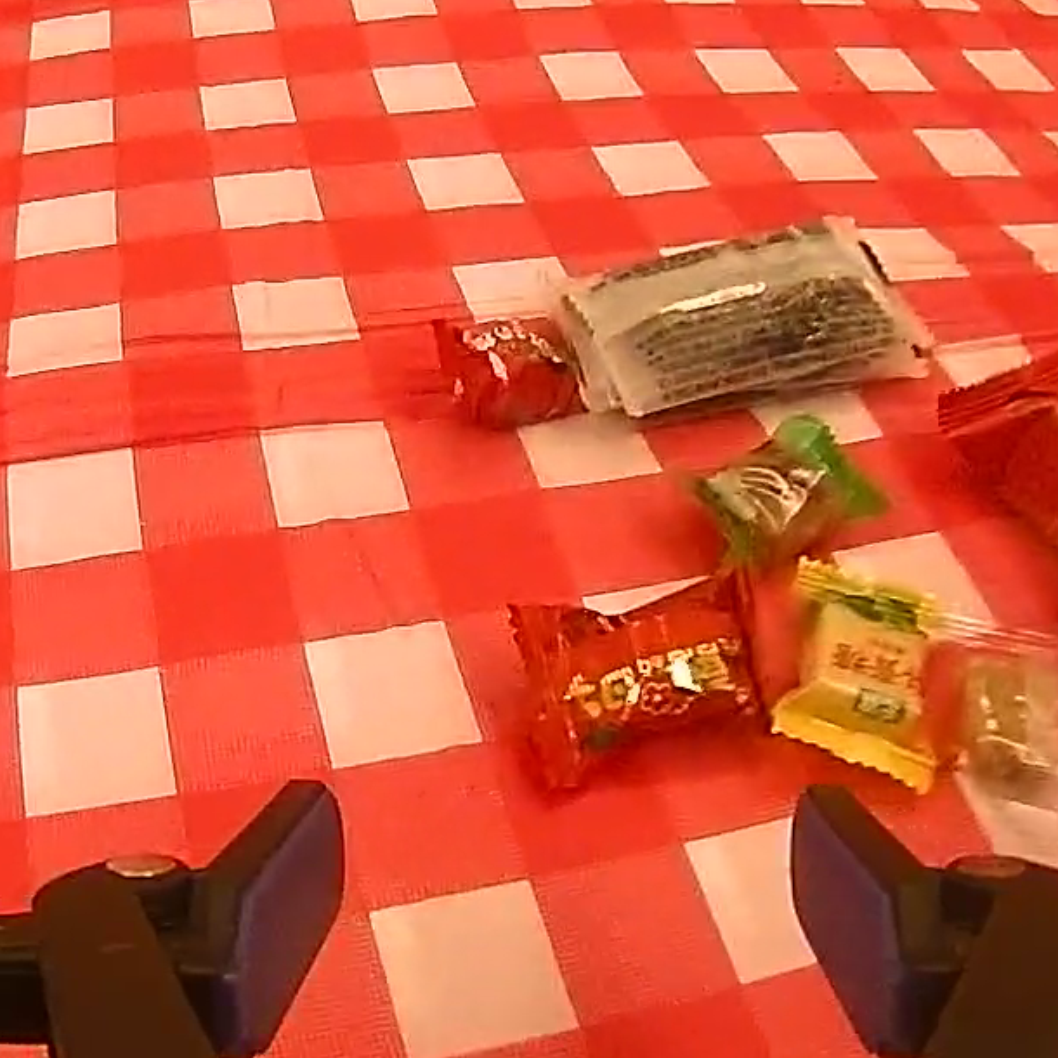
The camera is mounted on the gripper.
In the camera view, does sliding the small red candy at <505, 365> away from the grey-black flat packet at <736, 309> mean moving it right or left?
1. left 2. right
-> 1
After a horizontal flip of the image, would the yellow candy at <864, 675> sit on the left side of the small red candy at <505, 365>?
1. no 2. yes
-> 2
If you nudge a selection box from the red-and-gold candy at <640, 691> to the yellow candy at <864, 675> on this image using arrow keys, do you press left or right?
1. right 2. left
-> 1
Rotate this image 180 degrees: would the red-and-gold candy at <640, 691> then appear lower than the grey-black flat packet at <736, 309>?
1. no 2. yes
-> 1
